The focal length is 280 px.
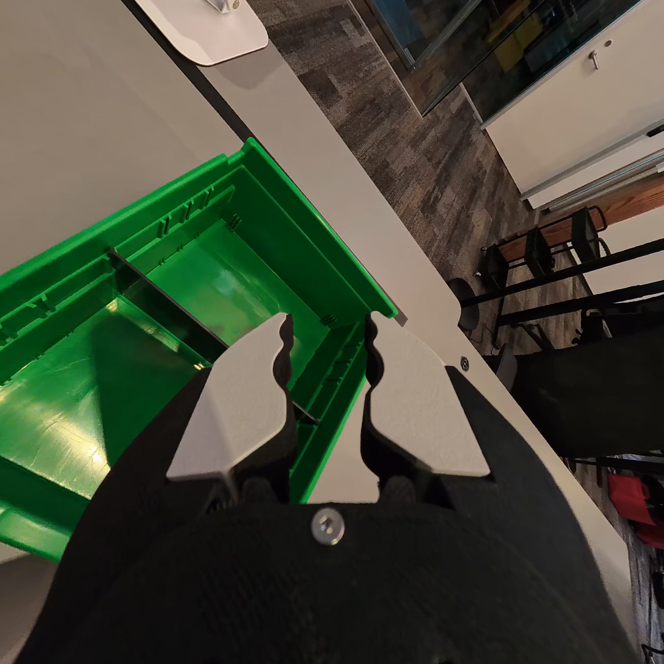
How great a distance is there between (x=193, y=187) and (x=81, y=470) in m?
0.23

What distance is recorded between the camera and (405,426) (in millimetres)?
73

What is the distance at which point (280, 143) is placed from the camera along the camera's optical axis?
0.38 meters

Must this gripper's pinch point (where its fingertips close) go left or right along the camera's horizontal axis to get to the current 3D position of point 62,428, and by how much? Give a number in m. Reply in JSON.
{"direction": "left", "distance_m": 0.197}

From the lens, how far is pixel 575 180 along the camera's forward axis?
3.01m

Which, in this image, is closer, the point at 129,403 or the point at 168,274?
the point at 129,403

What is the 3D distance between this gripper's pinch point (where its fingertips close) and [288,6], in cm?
230.0

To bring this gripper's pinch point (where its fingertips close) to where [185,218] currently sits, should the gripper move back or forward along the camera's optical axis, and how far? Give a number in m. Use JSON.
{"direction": "forward", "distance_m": 0.086}

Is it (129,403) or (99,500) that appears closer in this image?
(99,500)

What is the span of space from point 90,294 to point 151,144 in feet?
0.60

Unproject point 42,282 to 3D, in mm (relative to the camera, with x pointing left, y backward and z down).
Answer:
(156, -150, -27)

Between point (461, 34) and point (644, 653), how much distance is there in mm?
5246

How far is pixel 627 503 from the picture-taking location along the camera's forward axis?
3.00m

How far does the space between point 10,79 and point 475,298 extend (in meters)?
1.98

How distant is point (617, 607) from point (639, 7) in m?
3.84

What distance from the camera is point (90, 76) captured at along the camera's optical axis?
0.26 meters

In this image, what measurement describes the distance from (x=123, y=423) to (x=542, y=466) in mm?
275

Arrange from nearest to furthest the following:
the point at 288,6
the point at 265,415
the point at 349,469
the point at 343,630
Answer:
the point at 343,630 → the point at 265,415 → the point at 349,469 → the point at 288,6

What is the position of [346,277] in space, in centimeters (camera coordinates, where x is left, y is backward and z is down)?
(-1.5, -29.6, -5.7)

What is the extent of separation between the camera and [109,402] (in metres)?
0.22

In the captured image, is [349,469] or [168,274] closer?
[168,274]

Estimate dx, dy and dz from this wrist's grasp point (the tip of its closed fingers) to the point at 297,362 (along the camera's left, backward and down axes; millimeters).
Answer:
(40, -185, 43)

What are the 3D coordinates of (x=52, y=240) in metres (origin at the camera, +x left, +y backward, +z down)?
(0.224, -0.223, -0.073)

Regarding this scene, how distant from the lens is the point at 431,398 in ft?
0.27

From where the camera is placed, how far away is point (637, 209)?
6.447 ft

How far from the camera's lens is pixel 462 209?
7.664 feet

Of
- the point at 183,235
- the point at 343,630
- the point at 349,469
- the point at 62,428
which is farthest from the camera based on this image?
the point at 349,469
